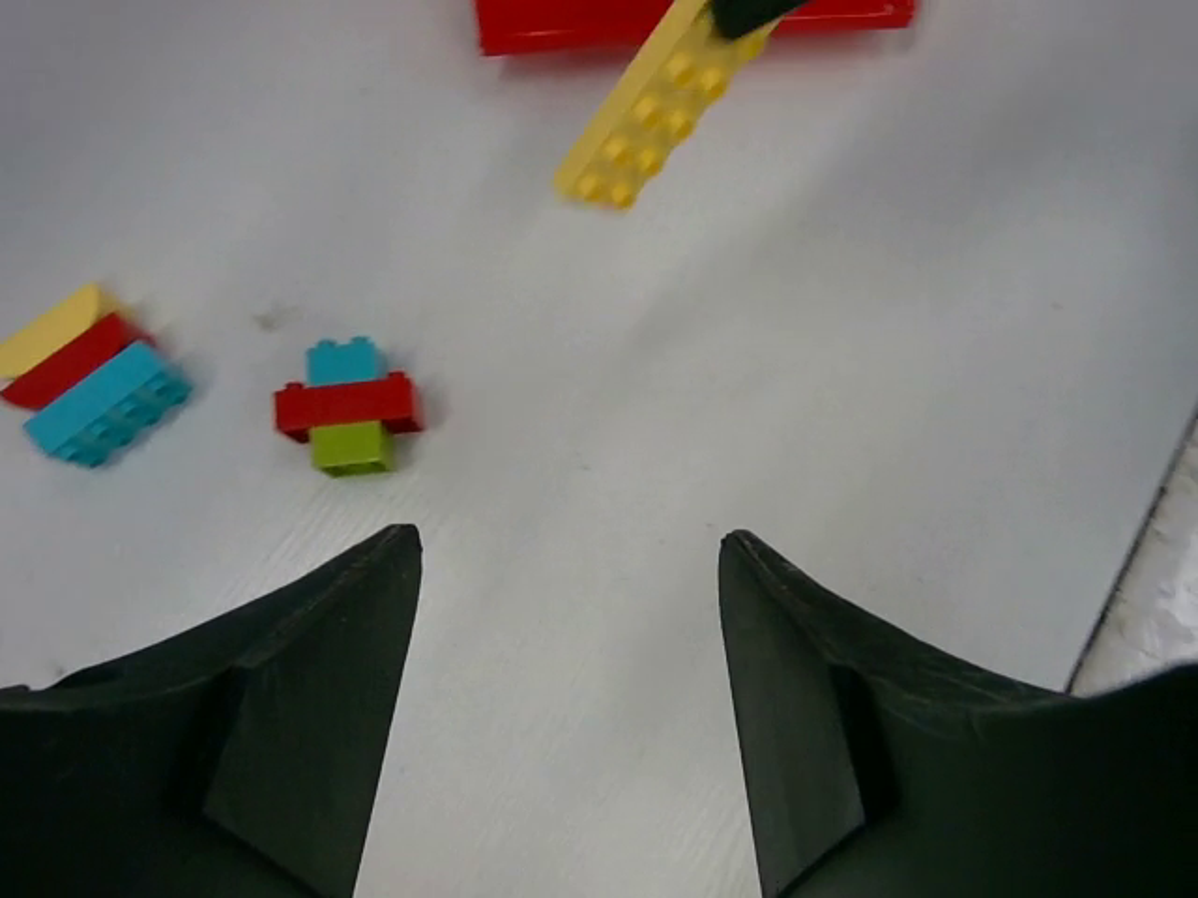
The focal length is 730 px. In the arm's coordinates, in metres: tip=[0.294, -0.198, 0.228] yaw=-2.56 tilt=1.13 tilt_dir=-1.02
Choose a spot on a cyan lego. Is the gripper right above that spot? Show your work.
Cyan lego: at (135, 388)
Spot straight below the gripper: (551, 602)
Offset right in the image ≈ -0.191 m
Offset up in the image ≈ 0.092 m
Image right, in the arm's axes = (cos(yaw), sin(yaw)) = (cos(-2.56), sin(-2.56)) = (-0.836, -0.549)
Image up, in the arm's axes = (-sin(yaw), cos(yaw)) = (0.549, -0.836)
Move = offset right × image right + offset up × image up = -0.191 × (-0.836, -0.549) + 0.092 × (0.549, -0.836) = (0.210, 0.028) m
Target = tip + move = (0.294, -0.198) + (0.210, 0.028) = (0.504, -0.170) m
Distance to move = √(0.210² + 0.028²) = 0.212 m
Lined up (within 0.02 m)? 0.212 ≥ 0.02, so no
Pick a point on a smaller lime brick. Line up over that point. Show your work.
Smaller lime brick: at (347, 449)
Spot straight below the gripper: (551, 602)
Offset right in the image ≈ -0.094 m
Offset up in the image ≈ 0.064 m
Image right, in the arm's axes = (cos(yaw), sin(yaw)) = (cos(-2.56), sin(-2.56)) = (-0.836, -0.549)
Image up, in the arm's axes = (-sin(yaw), cos(yaw)) = (0.549, -0.836)
Move = offset right × image right + offset up × image up = -0.094 × (-0.836, -0.549) + 0.064 × (0.549, -0.836) = (0.114, -0.002) m
Target = tip + move = (0.294, -0.198) + (0.114, -0.002) = (0.408, -0.200) m
Distance to move = √(0.114² + (-0.002)²) = 0.114 m
Lined up before moving (within 0.02 m)? 0.114 ≥ 0.02, so no
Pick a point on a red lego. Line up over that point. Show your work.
Red lego: at (388, 401)
Spot straight below the gripper: (551, 602)
Offset right in the image ≈ -0.077 m
Offset up in the image ≈ 0.087 m
Image right, in the arm's axes = (cos(yaw), sin(yaw)) = (cos(-2.56), sin(-2.56)) = (-0.836, -0.549)
Image up, in the arm's axes = (-sin(yaw), cos(yaw)) = (0.549, -0.836)
Move = offset right × image right + offset up × image up = -0.077 × (-0.836, -0.549) + 0.087 × (0.549, -0.836) = (0.112, -0.030) m
Target = tip + move = (0.294, -0.198) + (0.112, -0.030) = (0.406, -0.228) m
Distance to move = √(0.112² + (-0.030)²) = 0.116 m
Lined up before moving (within 0.02 m)? 0.116 ≥ 0.02, so no
